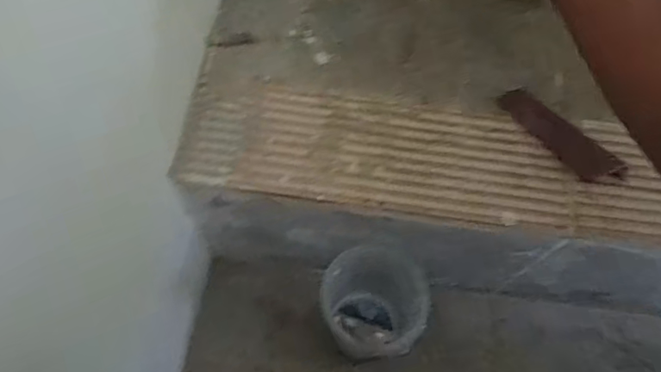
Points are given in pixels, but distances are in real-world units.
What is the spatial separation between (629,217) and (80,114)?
44.2 cm

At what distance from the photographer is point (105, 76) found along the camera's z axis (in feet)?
1.518

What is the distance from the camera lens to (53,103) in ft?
1.398

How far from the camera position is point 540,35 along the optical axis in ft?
1.655

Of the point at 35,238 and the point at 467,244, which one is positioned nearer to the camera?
the point at 35,238

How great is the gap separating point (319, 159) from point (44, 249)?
215mm

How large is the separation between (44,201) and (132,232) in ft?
0.263

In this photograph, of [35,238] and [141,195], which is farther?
[141,195]

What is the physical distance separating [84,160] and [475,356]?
1.453 feet

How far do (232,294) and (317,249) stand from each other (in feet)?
0.467

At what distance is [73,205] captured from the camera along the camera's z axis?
0.433 metres

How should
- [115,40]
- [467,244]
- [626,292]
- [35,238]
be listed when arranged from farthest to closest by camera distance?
[467,244]
[626,292]
[115,40]
[35,238]

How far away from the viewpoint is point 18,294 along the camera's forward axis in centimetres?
38.3

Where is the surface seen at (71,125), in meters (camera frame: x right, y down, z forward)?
(-0.203, -0.048, 0.437)

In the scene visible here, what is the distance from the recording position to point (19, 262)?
1.277ft

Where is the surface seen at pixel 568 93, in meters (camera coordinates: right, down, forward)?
(0.211, -0.082, 0.495)

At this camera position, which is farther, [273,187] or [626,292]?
[626,292]

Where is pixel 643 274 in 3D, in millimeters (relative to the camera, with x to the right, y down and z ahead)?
(285, 80, 516)

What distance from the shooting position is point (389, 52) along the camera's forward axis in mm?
506

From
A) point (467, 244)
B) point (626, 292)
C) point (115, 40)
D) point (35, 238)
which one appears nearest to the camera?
point (35, 238)

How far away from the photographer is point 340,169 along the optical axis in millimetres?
454

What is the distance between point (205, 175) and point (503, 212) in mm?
238

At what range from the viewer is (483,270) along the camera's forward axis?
609 mm
